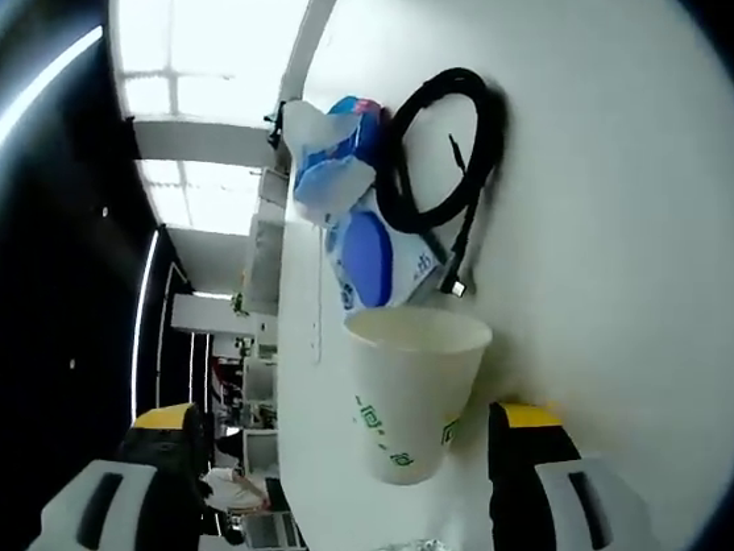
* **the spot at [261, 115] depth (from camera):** 2.07 meters
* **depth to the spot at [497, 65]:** 0.14 meters
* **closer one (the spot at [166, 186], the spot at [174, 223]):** the spot at [166, 186]
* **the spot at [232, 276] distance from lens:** 4.60 meters
